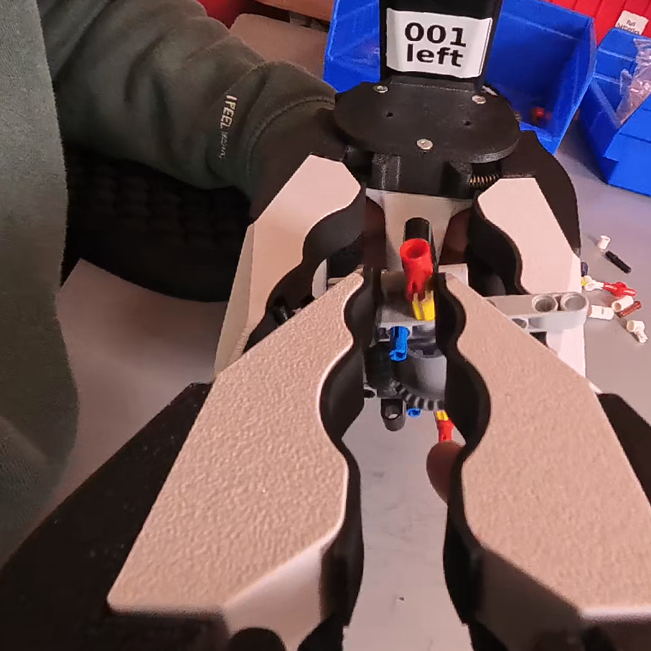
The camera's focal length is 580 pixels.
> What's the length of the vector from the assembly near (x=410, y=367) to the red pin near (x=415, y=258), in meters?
0.037 meters
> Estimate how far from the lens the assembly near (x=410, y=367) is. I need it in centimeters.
16.6 centimeters
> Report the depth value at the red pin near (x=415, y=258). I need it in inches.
5.6 inches
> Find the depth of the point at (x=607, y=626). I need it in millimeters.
58 millimeters
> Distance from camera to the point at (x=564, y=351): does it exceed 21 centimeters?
no
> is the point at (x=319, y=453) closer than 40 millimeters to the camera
no
